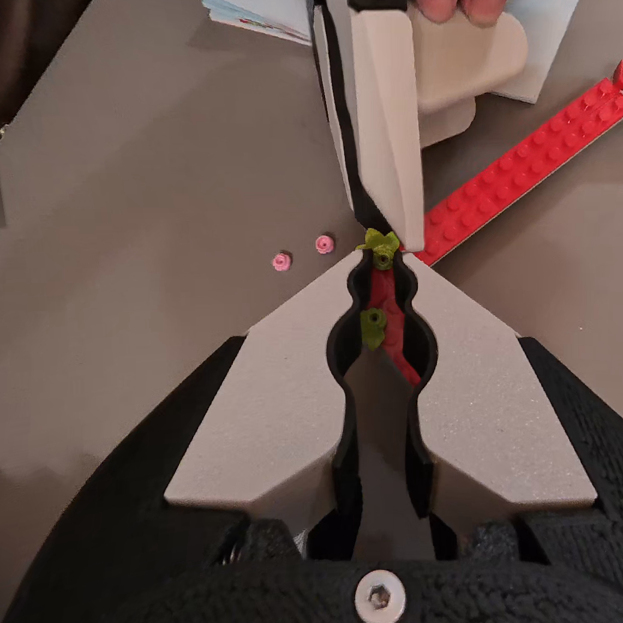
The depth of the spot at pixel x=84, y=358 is 8.5 inches.
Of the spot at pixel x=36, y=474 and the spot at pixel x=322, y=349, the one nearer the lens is the spot at pixel x=322, y=349.
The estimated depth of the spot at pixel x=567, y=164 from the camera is 6.3 inches.
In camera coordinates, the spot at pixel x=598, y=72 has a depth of 6.4 inches.
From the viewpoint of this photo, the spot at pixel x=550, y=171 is 6.0 inches away.
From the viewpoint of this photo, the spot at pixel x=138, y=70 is 9.5 inches away.
